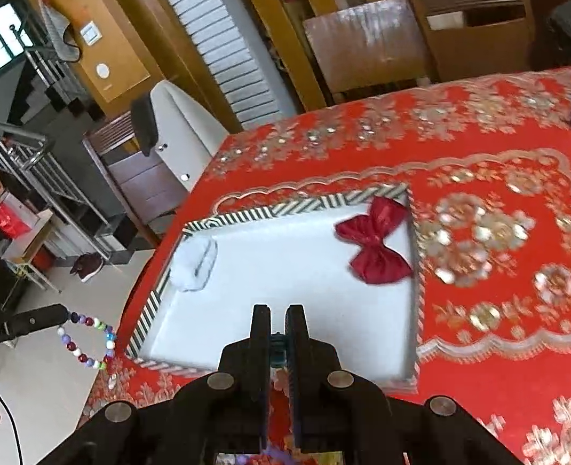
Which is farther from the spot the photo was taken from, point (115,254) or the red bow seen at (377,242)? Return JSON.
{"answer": "point (115,254)"}
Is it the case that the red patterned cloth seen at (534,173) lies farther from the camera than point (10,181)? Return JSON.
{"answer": false}
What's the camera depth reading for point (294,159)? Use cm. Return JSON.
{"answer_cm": 56.5}
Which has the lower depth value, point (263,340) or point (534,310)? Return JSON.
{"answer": "point (263,340)"}
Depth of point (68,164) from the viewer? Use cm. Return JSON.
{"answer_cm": 232.8}
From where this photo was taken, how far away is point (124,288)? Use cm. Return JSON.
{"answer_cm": 186.6}
